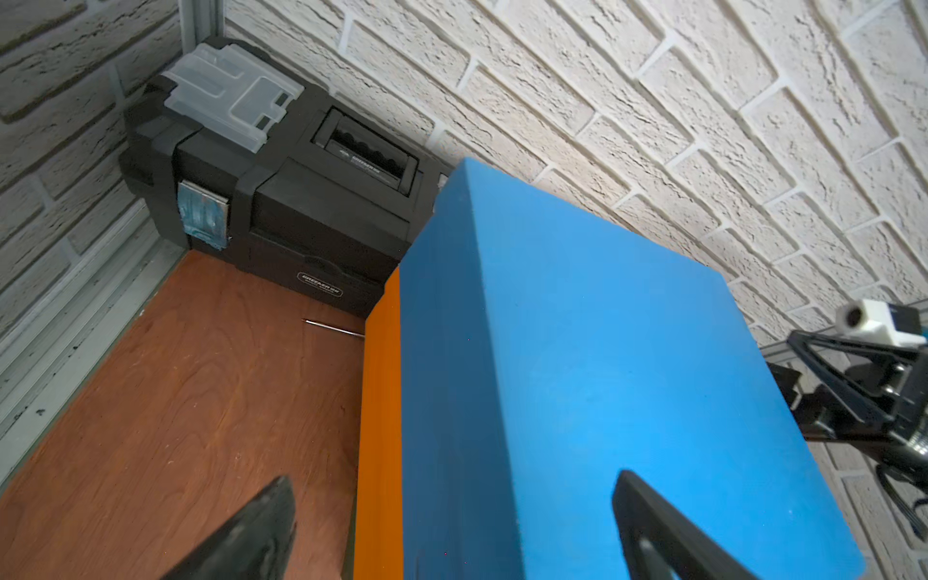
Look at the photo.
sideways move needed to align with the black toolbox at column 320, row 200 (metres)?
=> Should be 0.150 metres left.
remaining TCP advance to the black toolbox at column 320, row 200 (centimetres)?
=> 30.0 centimetres along the approach axis.
